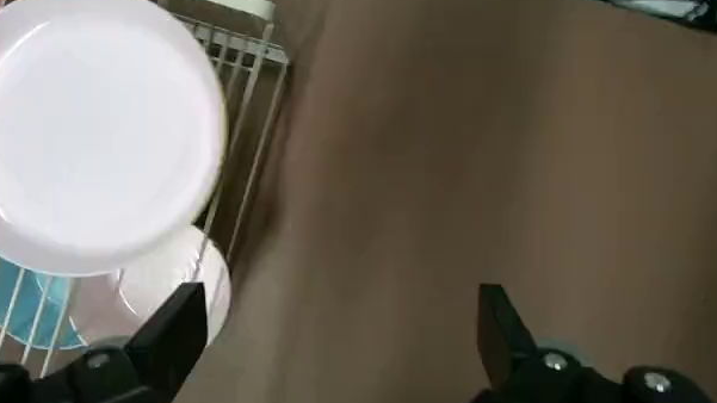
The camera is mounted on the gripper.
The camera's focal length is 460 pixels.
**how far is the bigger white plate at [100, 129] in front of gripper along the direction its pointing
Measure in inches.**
5.8 in.

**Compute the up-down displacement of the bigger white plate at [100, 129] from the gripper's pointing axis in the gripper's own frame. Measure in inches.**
Up: 1.6 in.

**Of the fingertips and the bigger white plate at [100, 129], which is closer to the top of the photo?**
The bigger white plate at [100, 129].

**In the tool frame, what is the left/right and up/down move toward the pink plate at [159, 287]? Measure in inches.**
Left: 6.8 in; down: 4.0 in.

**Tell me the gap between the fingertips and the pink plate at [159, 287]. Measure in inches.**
11.7 in.

